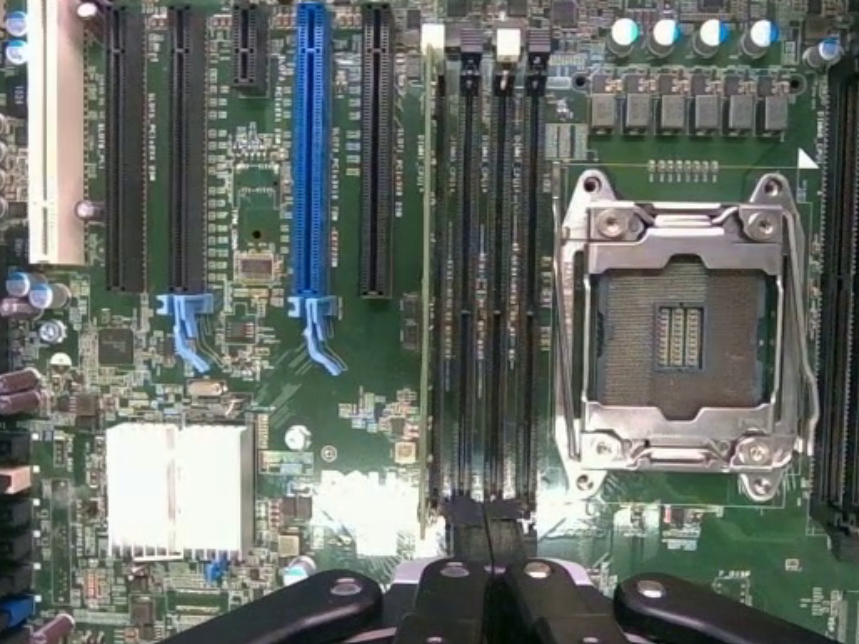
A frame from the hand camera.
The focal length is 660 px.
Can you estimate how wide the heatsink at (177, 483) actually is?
45 millimeters

